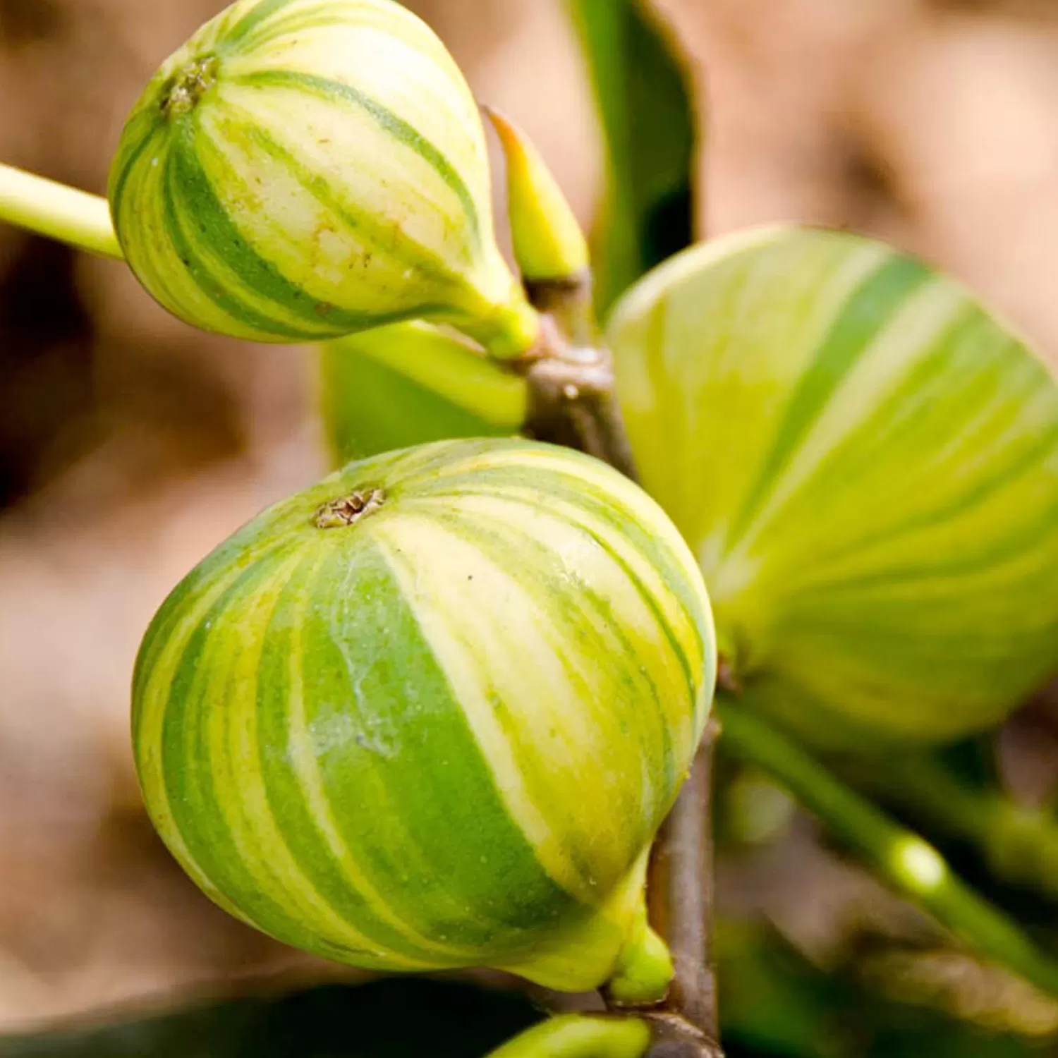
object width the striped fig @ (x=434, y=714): 38 millimeters
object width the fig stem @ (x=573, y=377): 6 millimeters
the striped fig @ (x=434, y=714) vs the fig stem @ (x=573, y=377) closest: the striped fig
